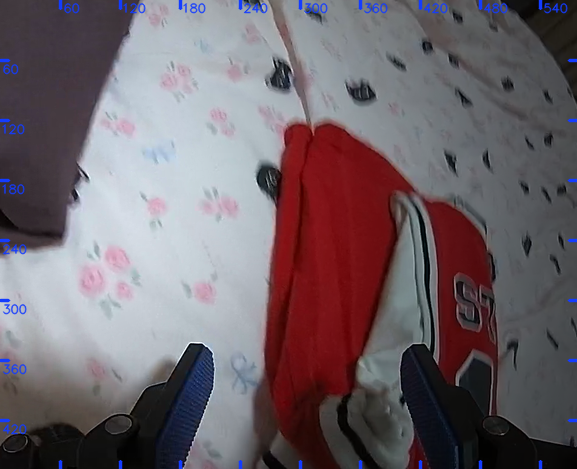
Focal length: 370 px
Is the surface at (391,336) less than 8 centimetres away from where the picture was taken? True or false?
false
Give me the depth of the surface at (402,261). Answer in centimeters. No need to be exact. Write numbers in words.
twenty centimetres
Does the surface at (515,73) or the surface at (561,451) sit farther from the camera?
the surface at (515,73)
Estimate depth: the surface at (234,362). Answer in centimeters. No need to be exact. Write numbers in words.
fifteen centimetres
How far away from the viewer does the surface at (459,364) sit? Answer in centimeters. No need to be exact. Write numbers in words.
nineteen centimetres
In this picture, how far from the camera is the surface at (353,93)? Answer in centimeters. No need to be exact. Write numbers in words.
thirty-two centimetres
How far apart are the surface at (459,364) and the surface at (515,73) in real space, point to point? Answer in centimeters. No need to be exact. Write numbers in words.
seventy centimetres
